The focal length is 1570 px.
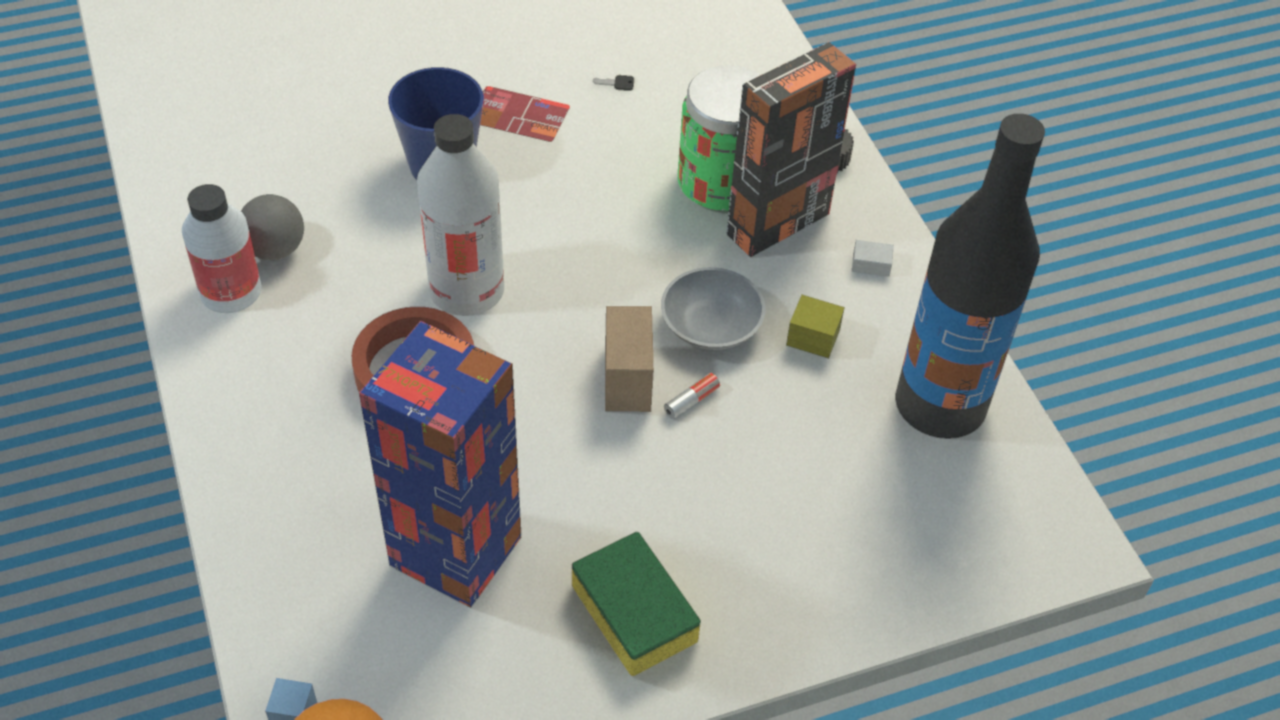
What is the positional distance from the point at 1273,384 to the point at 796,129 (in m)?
1.424

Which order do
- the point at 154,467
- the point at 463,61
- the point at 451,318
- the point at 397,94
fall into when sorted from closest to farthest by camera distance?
the point at 451,318 → the point at 397,94 → the point at 463,61 → the point at 154,467

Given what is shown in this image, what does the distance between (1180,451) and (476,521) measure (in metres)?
1.540

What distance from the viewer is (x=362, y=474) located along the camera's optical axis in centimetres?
122.0

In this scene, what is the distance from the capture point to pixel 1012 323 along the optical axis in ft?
3.815

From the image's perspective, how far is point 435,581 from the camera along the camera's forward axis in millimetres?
1146

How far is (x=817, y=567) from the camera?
3.872 ft

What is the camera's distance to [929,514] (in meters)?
1.213

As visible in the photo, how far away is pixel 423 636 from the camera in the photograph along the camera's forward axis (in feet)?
3.718

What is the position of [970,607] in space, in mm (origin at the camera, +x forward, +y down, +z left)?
(1162, 184, -245)

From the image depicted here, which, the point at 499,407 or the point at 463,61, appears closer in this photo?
the point at 499,407

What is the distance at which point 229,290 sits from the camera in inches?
51.09

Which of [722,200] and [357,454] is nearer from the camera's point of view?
[357,454]

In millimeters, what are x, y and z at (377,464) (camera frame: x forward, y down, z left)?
(1061, 71, 178)

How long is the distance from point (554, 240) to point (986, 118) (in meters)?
1.580

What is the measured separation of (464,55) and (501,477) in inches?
23.14

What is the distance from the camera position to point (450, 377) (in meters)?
1.014

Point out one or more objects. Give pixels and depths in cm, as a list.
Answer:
- battery (691,395): 126.2 cm
- bowl (713,308): 133.3 cm
